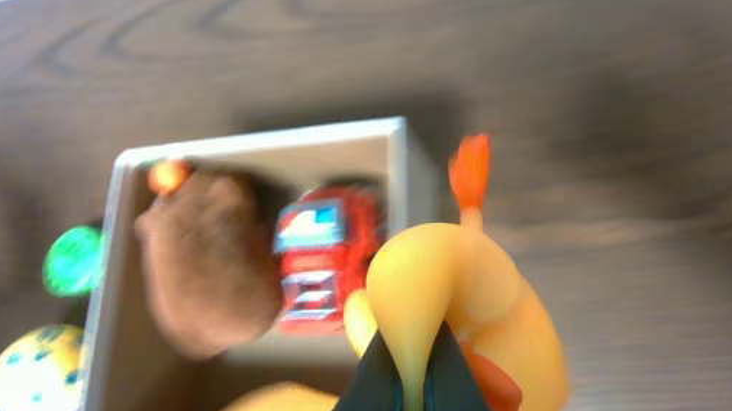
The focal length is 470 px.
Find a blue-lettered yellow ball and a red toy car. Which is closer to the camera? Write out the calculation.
Blue-lettered yellow ball: at (34, 388), depth ≈ 31.7 cm
Red toy car: at (328, 236), depth ≈ 27.1 cm
Compare the depths: 27.1 < 31.7
Answer: red toy car
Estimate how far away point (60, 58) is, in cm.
48.4
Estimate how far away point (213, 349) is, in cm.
27.4
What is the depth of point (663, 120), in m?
0.313
